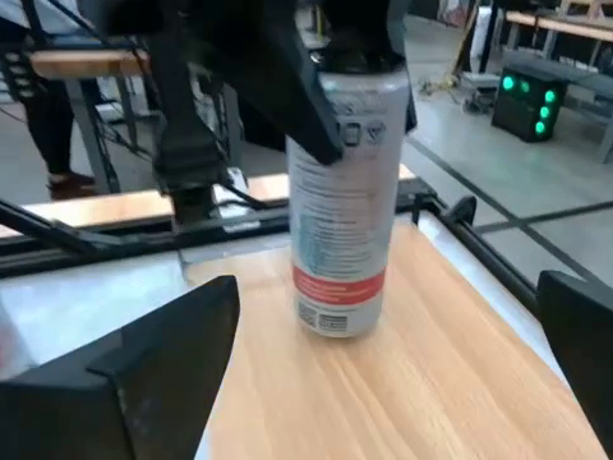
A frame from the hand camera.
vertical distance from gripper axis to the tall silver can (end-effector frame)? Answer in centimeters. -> up by 0.1 cm
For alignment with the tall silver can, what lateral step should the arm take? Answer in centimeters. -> left by 1.0 cm
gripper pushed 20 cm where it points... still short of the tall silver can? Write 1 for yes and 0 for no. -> 0
